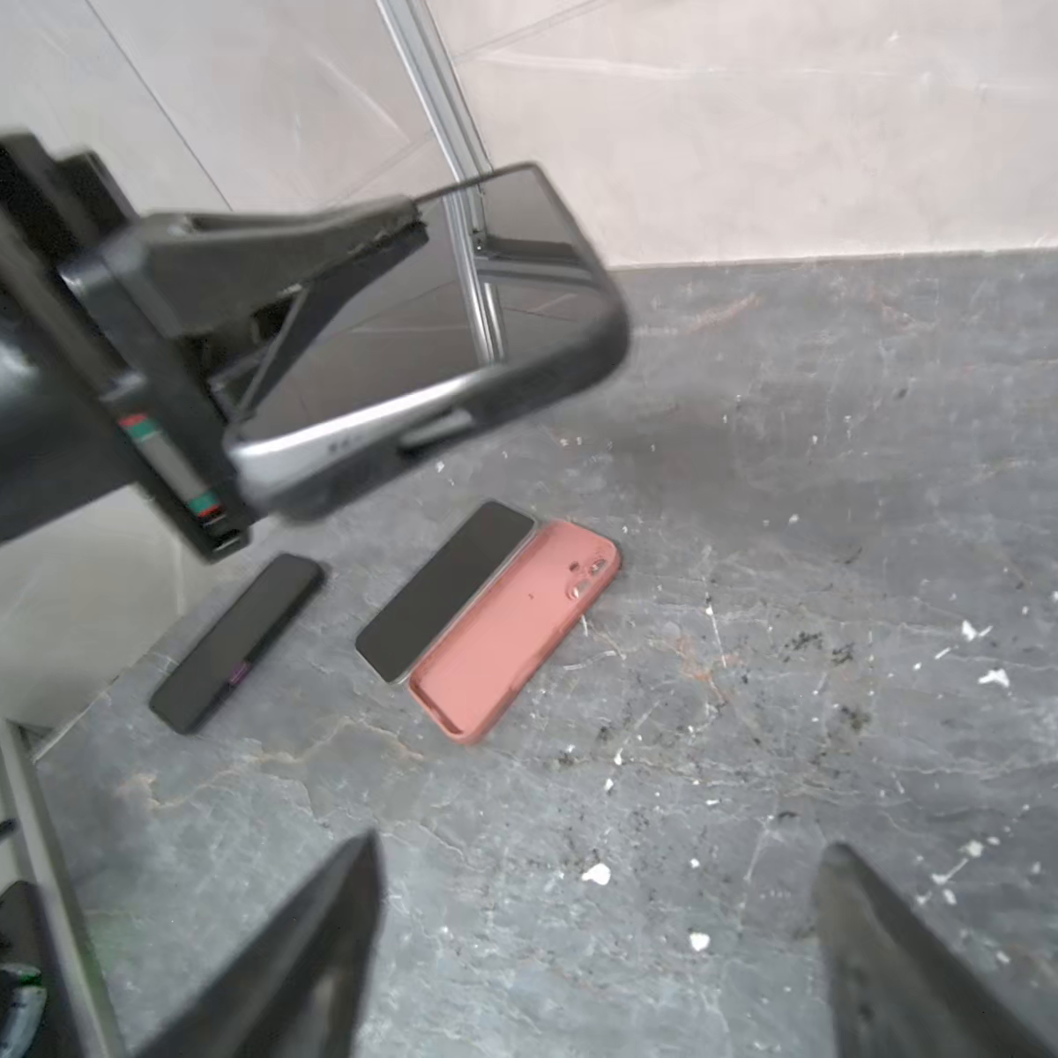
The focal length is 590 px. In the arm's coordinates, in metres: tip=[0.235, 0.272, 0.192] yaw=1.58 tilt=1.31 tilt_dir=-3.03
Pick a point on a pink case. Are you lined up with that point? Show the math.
Pink case: pixel (512, 631)
Where the gripper would land, going straight down: (759, 1057)
Gap right in the picture ≈ -0.117 m
Gap up in the picture ≈ 0.206 m
Picture right, in the arm's axes = (cos(yaw), sin(yaw)) = (cos(1.58), sin(1.58)) = (-0.009, 1.000)
Picture up, in the arm's axes = (-sin(yaw), cos(yaw)) = (-1.000, -0.009)
Move = gap right × picture right + gap up × picture up = -0.117 × (-0.009, 1.000) + 0.206 × (-1.000, -0.009) = (-0.205, -0.119) m
Goal = tip + move = (0.235, 0.272) + (-0.205, -0.119) = (0.030, 0.153) m
Length of the move = √((-0.205)² + (-0.119)²) = 0.237 m
Lined up (within 0.02 m)? 0.237 ≥ 0.02, so no
